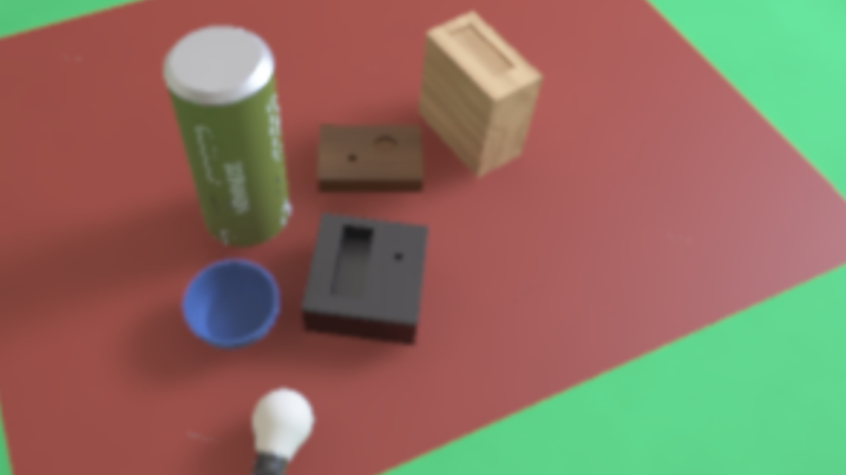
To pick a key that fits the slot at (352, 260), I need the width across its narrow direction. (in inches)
0.7 inches.
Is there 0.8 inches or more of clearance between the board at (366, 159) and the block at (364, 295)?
Yes.
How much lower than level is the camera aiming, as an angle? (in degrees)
56 deg.
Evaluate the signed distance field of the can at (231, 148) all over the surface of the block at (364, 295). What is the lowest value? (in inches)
0.9 inches.
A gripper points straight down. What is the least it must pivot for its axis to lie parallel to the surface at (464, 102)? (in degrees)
0 deg.
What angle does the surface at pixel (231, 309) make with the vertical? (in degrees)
88 deg.
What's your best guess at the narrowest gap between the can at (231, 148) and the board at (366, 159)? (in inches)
0.8 inches.
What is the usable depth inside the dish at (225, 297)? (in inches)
0.8 inches.
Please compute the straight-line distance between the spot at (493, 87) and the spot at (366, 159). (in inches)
3.7 inches.
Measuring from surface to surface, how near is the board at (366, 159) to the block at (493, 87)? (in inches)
0.5 inches.
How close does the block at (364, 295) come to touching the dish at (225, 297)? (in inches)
0.5 inches.
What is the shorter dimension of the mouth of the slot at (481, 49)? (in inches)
0.7 inches.
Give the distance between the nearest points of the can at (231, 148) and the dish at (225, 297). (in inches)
0.8 inches.
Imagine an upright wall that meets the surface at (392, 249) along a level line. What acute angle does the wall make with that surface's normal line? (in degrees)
1 deg.
